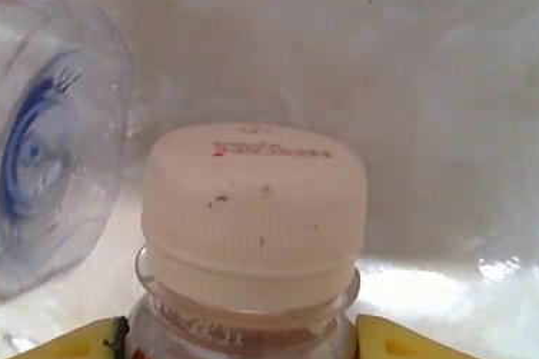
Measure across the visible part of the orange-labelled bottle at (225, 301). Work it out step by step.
Physical size ≈ 2.9 cm
Endpoints: (143, 297), (347, 308)
Size in pixels = √((347 − 143)² + (308 − 297)²) = 204 px
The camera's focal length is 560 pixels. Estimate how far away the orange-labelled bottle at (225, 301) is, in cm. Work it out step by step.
Distance = focal length × physical size / size in pixels = 560 × 2.9 / 204 = 8.0 cm
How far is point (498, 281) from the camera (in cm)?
10.5
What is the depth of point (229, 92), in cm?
10.5
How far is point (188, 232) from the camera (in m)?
0.07
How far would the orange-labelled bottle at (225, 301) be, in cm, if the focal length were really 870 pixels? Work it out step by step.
Distance = focal length × physical size / size in pixels = 870 × 2.9 / 204 = 12.4 cm
